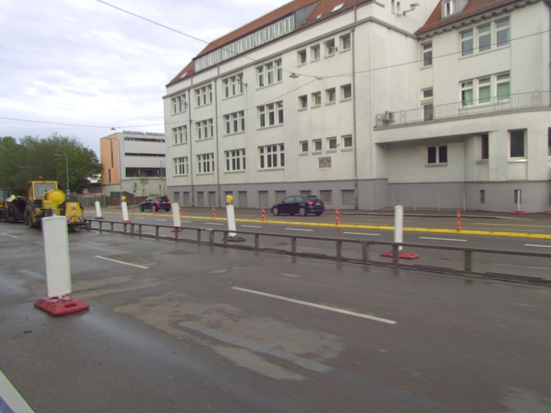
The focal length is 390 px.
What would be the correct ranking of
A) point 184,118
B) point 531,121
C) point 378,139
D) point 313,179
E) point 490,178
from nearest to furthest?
1. point 531,121
2. point 490,178
3. point 378,139
4. point 313,179
5. point 184,118

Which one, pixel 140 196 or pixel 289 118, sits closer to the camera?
pixel 289 118

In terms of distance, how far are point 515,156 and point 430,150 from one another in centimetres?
578

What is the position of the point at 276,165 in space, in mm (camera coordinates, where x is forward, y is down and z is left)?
(36027, -3694, -93)

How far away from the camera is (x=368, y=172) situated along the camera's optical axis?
1118 inches

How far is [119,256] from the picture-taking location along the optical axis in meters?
11.8

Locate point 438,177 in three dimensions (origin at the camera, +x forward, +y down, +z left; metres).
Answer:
(26.51, -1.95, -11.18)

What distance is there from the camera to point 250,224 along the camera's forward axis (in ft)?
69.2

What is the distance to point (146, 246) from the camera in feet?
47.3

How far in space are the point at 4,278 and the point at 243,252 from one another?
18.7 feet

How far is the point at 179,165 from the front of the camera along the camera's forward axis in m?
50.1

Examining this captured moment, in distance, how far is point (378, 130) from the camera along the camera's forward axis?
28.4 meters

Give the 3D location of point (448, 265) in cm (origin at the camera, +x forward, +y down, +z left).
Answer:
(882, 132, -392)

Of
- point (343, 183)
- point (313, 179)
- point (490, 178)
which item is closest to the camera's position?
point (490, 178)

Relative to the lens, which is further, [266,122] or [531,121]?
[266,122]

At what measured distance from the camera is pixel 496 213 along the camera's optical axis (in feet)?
74.6

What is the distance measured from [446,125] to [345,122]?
7877 mm

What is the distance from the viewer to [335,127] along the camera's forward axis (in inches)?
1204

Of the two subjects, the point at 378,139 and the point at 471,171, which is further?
the point at 378,139

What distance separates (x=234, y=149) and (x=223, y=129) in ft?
10.0

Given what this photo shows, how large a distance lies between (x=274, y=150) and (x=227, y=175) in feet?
23.0

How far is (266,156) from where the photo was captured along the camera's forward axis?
37.2 m

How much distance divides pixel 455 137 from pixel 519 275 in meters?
18.5
